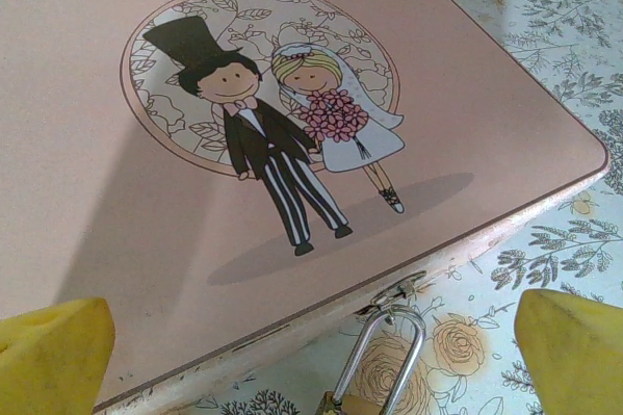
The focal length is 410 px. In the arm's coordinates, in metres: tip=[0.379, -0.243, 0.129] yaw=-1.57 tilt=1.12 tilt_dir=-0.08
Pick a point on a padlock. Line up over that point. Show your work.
Padlock: pixel (339, 398)
Going straight down, the gripper lands at: (295, 346)
Error right in the image ~ 0.025 m
Error up in the image ~ -0.005 m
Image right, in the arm's axes = (cos(yaw), sin(yaw)) = (cos(-1.57), sin(-1.57)) = (0.001, -1.000)
Image up, in the arm's axes = (-sin(yaw), cos(yaw)) = (1.000, 0.001)
Move = error right * image right + error up * image up = 0.025 * (0.001, -1.000) + (-0.005) * (1.000, 0.001) = (-0.005, -0.025) m
Target = tip + move = (0.379, -0.243) + (-0.005, -0.025) = (0.374, -0.268) m
Length of the move = sqrt((-0.005)**2 + (-0.025)**2) = 0.025 m
Lined up to begin with (within 0.02 m)? 0.025 >= 0.02, so no
